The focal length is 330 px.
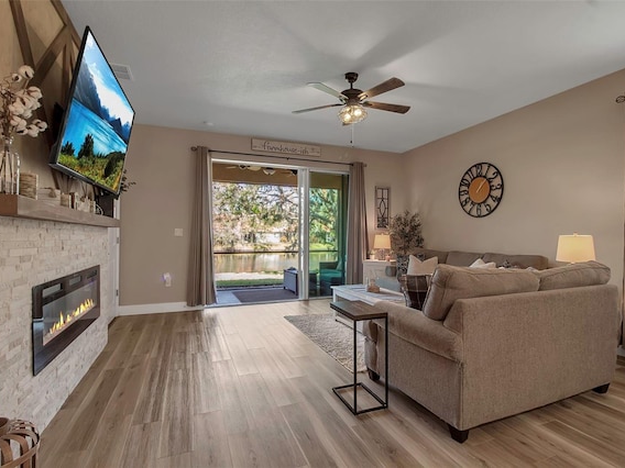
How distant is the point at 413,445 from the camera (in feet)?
6.06

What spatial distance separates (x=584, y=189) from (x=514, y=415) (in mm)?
2753

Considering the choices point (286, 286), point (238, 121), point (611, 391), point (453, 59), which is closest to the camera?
point (611, 391)

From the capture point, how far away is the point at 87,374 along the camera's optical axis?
2.87 metres

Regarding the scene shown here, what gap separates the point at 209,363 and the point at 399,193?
4.91 meters

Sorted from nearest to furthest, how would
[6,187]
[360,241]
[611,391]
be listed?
[6,187] < [611,391] < [360,241]

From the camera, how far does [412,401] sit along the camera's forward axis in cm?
234

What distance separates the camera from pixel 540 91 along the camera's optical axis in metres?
3.71

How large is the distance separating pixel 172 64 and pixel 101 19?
69 centimetres

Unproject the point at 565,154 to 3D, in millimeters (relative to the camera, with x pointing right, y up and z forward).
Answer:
(2914, 919, 3721)

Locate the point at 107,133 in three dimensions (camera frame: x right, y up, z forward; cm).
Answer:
(-162, 80, 272)

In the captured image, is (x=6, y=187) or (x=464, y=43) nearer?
(x=6, y=187)

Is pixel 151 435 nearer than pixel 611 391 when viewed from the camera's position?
Yes

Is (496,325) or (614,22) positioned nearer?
(496,325)

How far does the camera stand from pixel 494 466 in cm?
166

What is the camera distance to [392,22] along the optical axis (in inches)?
100

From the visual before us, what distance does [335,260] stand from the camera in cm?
640

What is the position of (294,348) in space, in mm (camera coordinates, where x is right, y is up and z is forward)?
(-181, -1191, 3471)

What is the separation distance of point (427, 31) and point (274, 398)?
3072 mm

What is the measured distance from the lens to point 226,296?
6.84m

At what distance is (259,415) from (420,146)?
5431 mm

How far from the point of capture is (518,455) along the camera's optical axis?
1.74 meters

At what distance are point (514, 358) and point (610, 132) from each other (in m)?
2.91
